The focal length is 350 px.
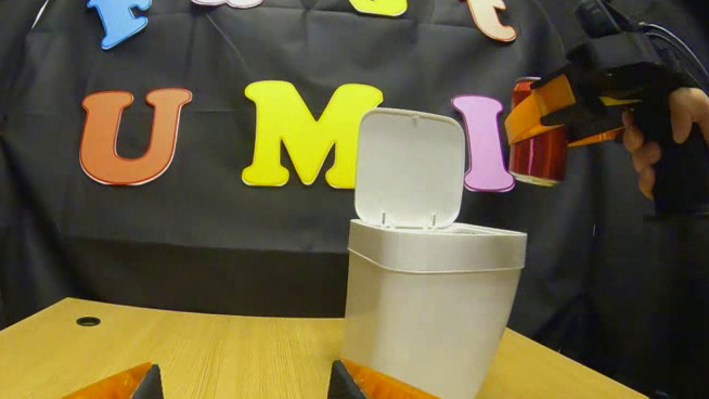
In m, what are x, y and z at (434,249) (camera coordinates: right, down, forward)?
(0.079, 0.052, 0.328)

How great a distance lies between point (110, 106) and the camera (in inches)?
26.54

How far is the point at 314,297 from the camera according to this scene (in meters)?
0.76

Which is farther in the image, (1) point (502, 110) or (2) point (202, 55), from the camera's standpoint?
(1) point (502, 110)

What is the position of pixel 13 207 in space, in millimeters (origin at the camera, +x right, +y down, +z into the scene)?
(-831, 0, 550)

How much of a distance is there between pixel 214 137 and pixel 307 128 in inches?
8.78

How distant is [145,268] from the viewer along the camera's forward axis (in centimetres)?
66.2

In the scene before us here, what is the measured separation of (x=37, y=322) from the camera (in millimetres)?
397

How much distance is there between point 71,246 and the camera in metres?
0.61

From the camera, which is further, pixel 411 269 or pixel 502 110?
pixel 502 110

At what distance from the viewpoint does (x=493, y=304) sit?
35.2 cm

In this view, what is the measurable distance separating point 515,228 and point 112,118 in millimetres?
1083

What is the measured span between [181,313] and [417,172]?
590 mm

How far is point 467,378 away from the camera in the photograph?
1.165 ft

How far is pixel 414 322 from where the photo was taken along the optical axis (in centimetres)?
33.1

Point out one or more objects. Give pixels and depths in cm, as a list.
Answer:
- wooden worktop [209, 370]: 40.8 cm

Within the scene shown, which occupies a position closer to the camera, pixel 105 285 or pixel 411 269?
pixel 411 269

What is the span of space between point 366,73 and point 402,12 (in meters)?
0.32
